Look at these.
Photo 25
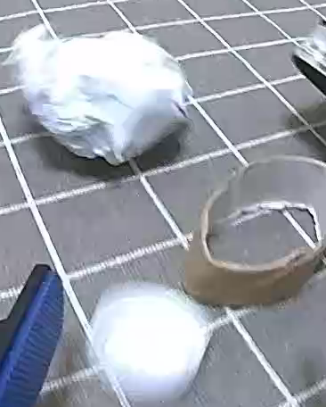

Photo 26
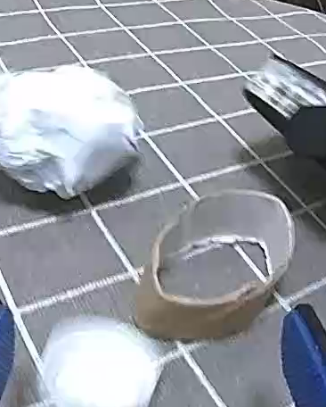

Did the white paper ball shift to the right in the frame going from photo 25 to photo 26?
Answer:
no
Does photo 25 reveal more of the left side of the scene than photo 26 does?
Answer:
yes
